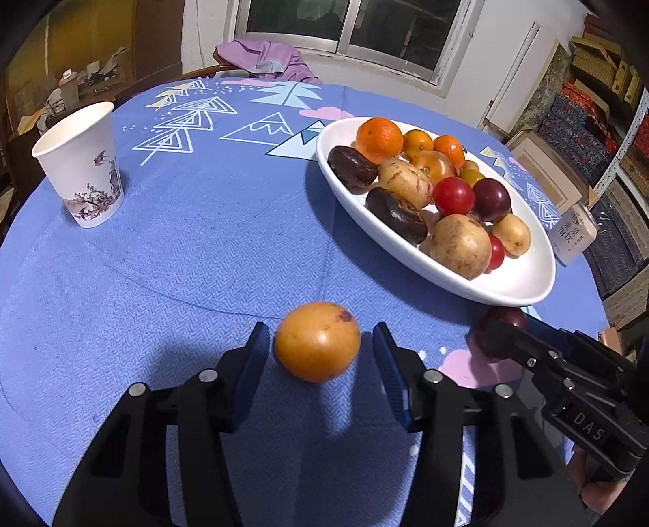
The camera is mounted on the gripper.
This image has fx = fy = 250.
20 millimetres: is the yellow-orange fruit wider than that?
yes

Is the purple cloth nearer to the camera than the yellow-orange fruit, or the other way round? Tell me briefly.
The yellow-orange fruit, I think.

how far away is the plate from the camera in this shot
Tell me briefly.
That's 121 millimetres.

